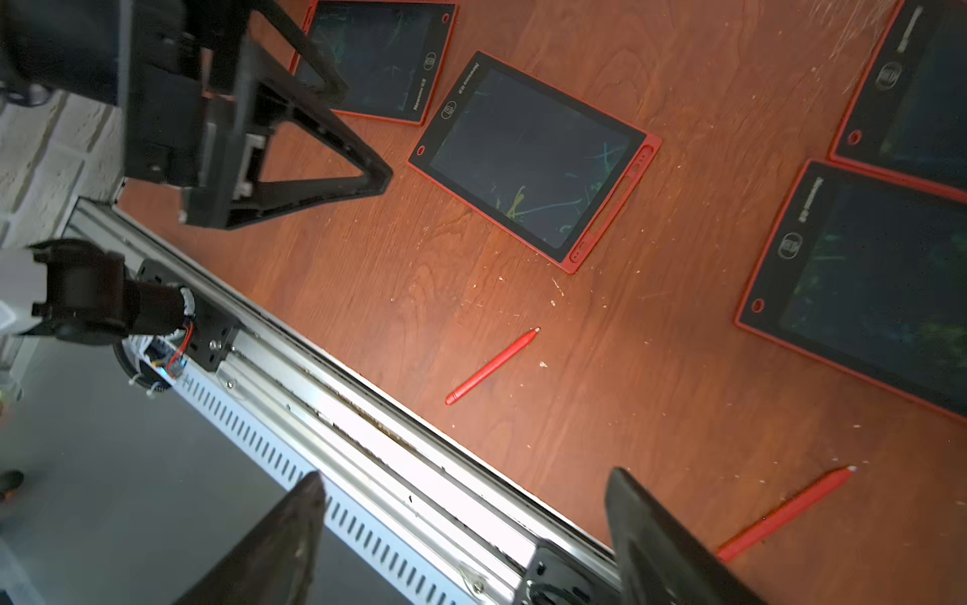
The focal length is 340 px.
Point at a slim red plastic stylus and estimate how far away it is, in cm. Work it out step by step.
Pixel: (492, 366)
Edges: (445, 404), (540, 328)
Span in the image = sqrt((540 - 445)^2 + (404 - 328)^2) = 122 px
True span: about 11.7 cm
Distance from the camera = focal length * true span / span in the image = 340 * 11.7 / 122 = 32.6 cm
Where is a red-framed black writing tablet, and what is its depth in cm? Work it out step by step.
Pixel: (529, 157)
Edges: (445, 99), (620, 210)
Span in the image = sqrt((620 - 445)^2 + (210 - 99)^2) = 207 px
True span: about 22.1 cm
Distance from the camera = focal length * true span / span in the image = 340 * 22.1 / 207 = 36.3 cm
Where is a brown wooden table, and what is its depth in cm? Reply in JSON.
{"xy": [575, 418], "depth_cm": 30.9}
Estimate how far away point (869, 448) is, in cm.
25.7
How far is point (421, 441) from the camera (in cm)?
34.1
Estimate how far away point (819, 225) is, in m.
0.279
